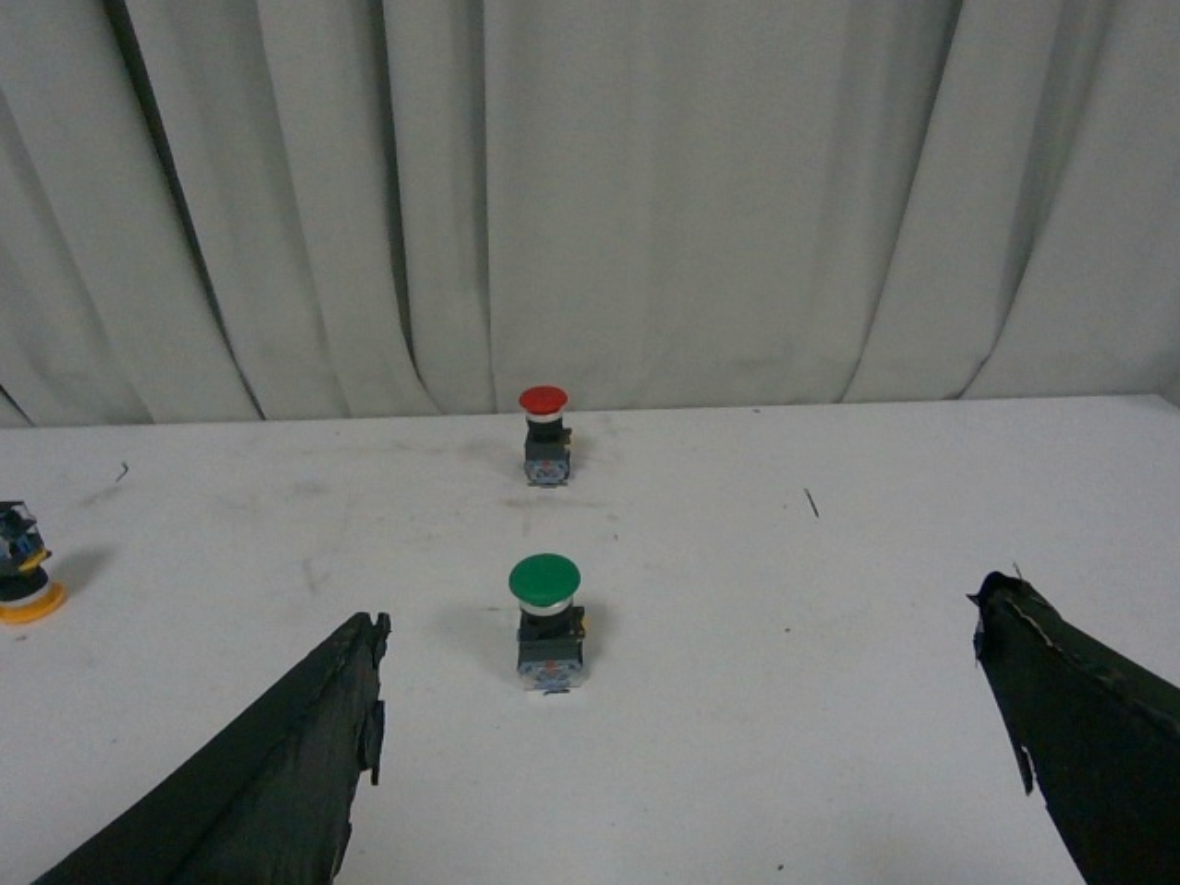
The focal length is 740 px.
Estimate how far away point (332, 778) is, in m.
0.084
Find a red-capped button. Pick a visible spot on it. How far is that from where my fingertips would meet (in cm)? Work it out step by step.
Where the fingertips would meet: at (648, 616), depth: about 10.0 cm
Red-capped button: at (539, 401), depth: about 57.6 cm
Forward = object depth - fingertip depth = 57.6 - 10.0 = 47.6 cm
Right of the fingertips: about -4.9 cm
Down from the fingertips: about -6.2 cm
Straight-line distance = sqrt(forward^2 + right^2 + down^2) = sqrt(47.6^2 + (-4.9)^2 + (-6.2)^2) = 48.3 cm
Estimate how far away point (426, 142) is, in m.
0.552
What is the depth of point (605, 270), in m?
0.623
